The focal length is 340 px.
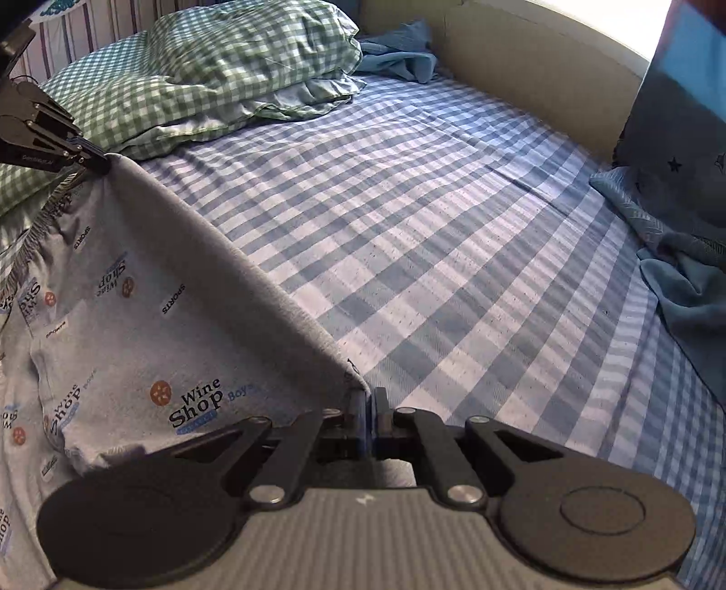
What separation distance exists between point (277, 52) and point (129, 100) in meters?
0.218

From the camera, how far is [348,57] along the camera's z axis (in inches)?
17.06

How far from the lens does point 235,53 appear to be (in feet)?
1.103

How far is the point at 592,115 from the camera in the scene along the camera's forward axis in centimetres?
50.2

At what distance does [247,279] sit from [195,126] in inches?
14.59

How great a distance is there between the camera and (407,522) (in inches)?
1.98

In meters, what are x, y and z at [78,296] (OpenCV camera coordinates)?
(-0.230, -0.015, 0.195)

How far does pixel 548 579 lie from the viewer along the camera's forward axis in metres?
0.033

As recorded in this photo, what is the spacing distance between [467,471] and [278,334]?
113 millimetres

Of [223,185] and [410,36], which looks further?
[410,36]

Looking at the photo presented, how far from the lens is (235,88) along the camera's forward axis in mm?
359

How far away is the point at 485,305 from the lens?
28.6 centimetres

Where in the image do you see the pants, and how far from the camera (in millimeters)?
[149,291], 193 millimeters

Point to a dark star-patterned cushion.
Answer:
(670, 149)

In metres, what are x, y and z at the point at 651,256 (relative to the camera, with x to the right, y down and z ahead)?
(0.426, -0.090, 0.365)

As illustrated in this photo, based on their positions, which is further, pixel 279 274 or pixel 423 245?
pixel 423 245

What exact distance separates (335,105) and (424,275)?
36.9cm

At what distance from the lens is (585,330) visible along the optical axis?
0.285 meters

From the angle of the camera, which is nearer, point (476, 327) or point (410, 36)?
point (476, 327)
